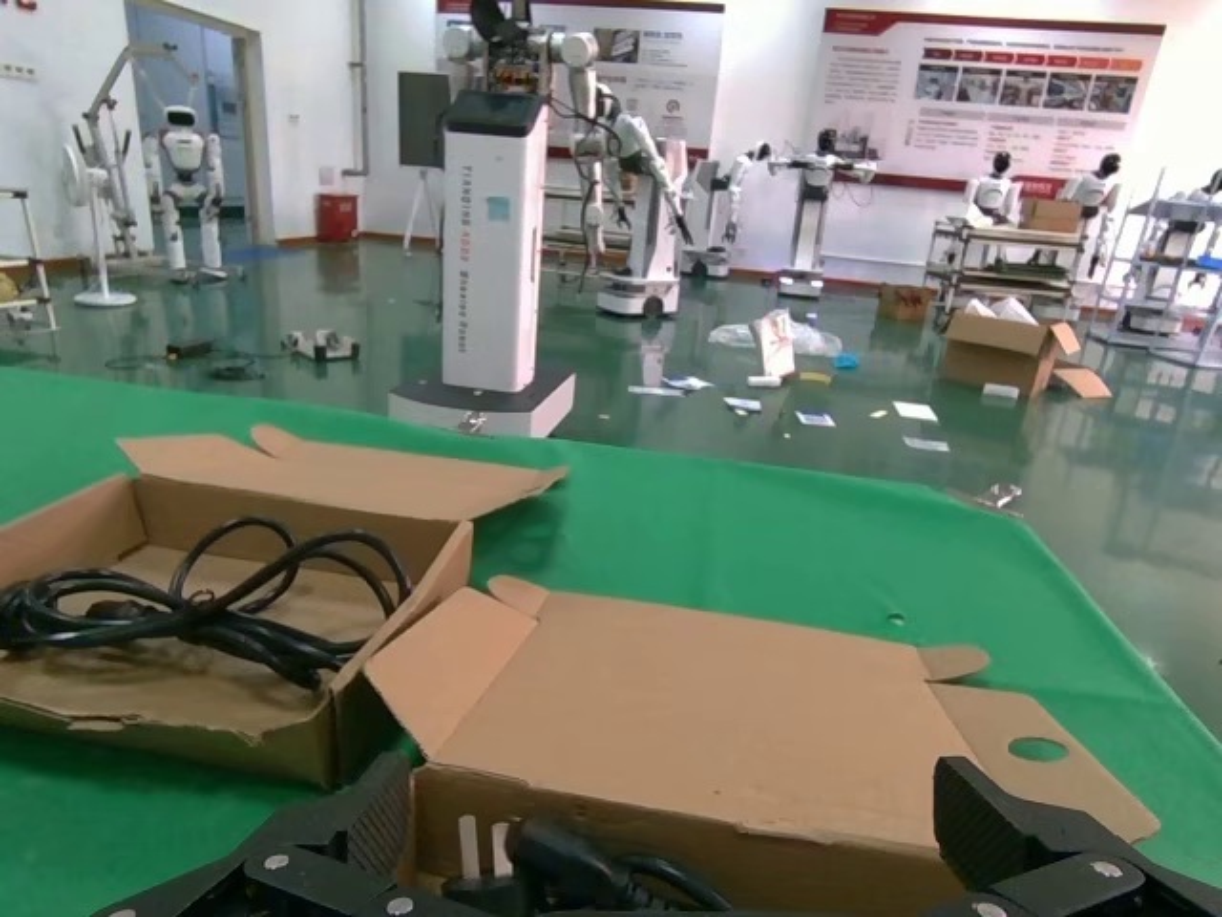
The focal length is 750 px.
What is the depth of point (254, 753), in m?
0.321
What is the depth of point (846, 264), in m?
6.546
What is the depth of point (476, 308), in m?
2.573
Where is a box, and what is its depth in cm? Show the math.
Location: (760, 753)
Opposite edges: (399, 718), (1134, 798)
Size in the image = sqrt((1134 - 399)**2 + (798 - 718)**2) = 739 px
Actual size ~ 30.7 cm
Depth = focal length * actual size / size in the image = 750 * 30.7 / 739 = 31.2 cm
